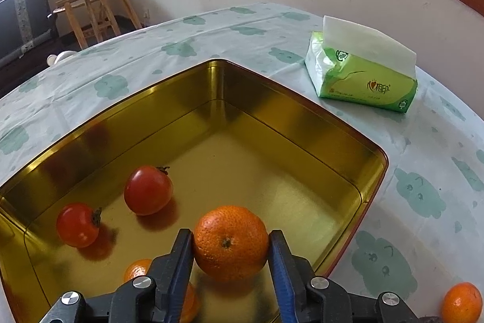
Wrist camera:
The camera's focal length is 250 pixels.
the orange at 231,237 grasp width: 34 mm
estimated depth of the orange at 231,237: 104 mm
straight-line distance the gold tray at 235,137 to the orange at 231,237: 126 mm
